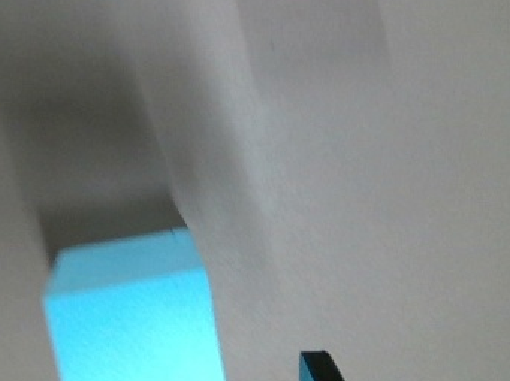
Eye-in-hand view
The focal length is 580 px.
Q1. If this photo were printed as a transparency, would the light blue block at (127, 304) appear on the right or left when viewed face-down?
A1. Right

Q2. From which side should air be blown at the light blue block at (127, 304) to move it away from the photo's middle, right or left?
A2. Right

